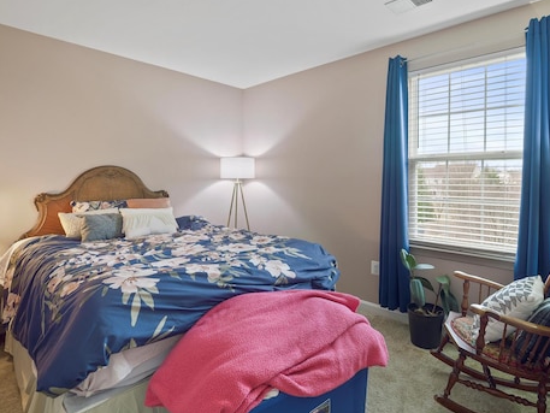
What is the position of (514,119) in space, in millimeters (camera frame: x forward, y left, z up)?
(2325, -1834, 663)

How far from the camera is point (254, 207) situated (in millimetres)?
4570

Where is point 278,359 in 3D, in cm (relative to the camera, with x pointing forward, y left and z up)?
(145, -3, -64)

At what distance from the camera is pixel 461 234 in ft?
8.79

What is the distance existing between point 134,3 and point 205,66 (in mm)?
1349

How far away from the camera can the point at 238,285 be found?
185 centimetres

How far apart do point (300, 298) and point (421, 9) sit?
228 centimetres

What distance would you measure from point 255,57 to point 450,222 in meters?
2.54

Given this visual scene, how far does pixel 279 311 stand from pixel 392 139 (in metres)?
1.96

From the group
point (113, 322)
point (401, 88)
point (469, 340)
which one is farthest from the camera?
point (401, 88)

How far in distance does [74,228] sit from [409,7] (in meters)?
3.26

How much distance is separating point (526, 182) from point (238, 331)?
7.09 feet

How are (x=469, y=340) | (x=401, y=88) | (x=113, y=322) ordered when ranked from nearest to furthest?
1. (x=113, y=322)
2. (x=469, y=340)
3. (x=401, y=88)

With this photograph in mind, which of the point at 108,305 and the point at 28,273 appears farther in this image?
the point at 28,273

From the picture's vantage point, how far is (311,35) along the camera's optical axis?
2.90m

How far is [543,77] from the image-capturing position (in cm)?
208

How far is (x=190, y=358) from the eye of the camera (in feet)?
4.99

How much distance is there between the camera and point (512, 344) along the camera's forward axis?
166cm

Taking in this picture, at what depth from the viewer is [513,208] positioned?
2.38 m

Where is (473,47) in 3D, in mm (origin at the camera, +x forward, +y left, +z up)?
(2467, -1616, 1291)

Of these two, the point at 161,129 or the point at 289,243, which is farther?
the point at 161,129

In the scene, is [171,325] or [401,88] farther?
[401,88]

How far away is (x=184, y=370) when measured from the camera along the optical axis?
1.50 m
